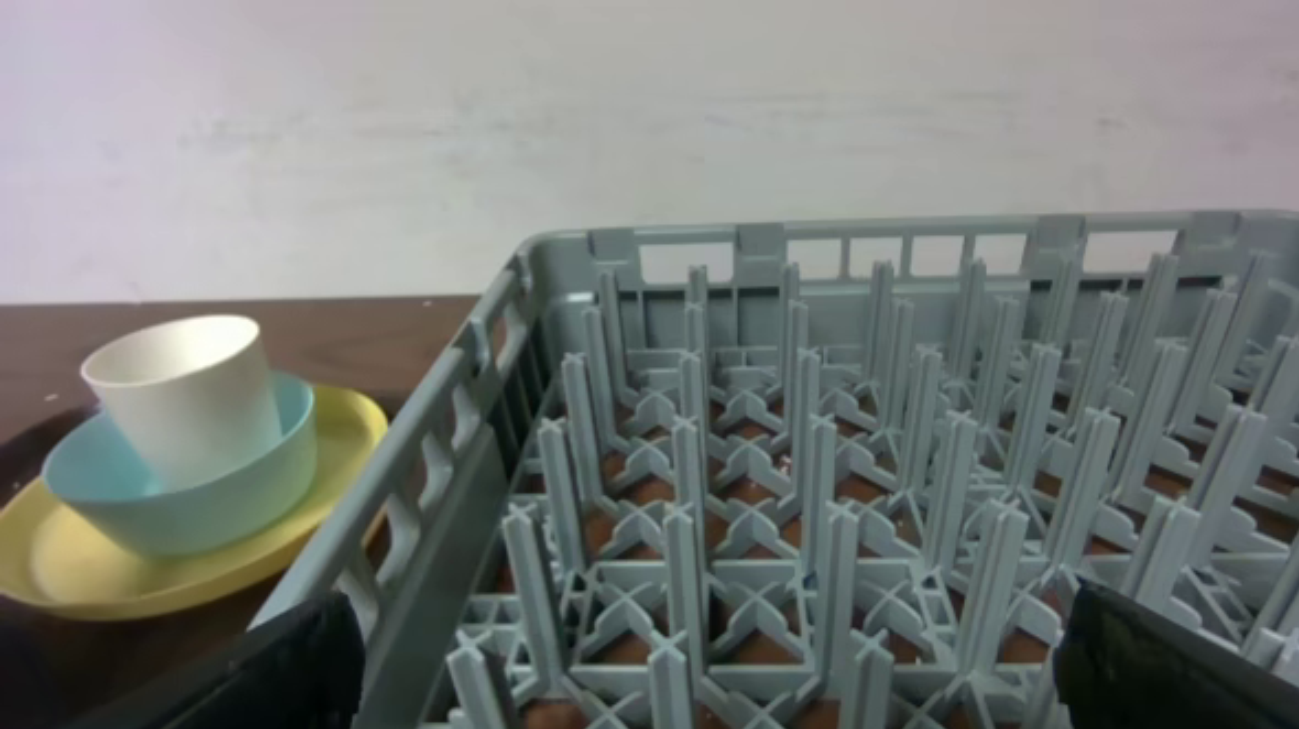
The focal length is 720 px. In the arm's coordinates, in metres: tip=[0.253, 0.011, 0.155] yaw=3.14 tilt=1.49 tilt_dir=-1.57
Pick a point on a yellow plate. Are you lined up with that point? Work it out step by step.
Yellow plate: pixel (71, 573)
Spot straight below the gripper: below the image
Error right in the image ≈ -0.310 m
Error up in the image ≈ 0.185 m
Image right, in the arm's axes = (cos(yaw), sin(yaw)) = (cos(3.14), sin(3.14)) = (-1.000, 0.002)
Image up, in the arm's axes = (-sin(yaw), cos(yaw)) = (-0.002, -1.000)
Move = error right × image right + error up × image up = -0.310 × (-1.000, 0.002) + 0.185 × (-0.002, -1.000) = (0.310, -0.186) m
New position = tip + move = (0.253, 0.011) + (0.310, -0.186) = (0.563, -0.175) m
Length of the move = √(0.310² + (-0.186)²) = 0.362 m
Lined up (within 0.02 m)? 0.362 ≥ 0.02, so no
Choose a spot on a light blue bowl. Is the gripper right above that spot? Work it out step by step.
Light blue bowl: pixel (183, 520)
Spot straight below the gripper: below the image
Error right in the image ≈ -0.251 m
Error up in the image ≈ 0.194 m
Image right, in the arm's axes = (cos(yaw), sin(yaw)) = (cos(3.14), sin(3.14)) = (-1.000, 0.002)
Image up, in the arm's axes = (-sin(yaw), cos(yaw)) = (-0.002, -1.000)
Move = error right × image right + error up × image up = -0.251 × (-1.000, 0.002) + 0.194 × (-0.002, -1.000) = (0.251, -0.195) m
New position = tip + move = (0.253, 0.011) + (0.251, -0.195) = (0.504, -0.184) m
Length of the move = √(0.251² + (-0.195)²) = 0.318 m
Lined up (within 0.02 m)? 0.318 ≥ 0.02, so no
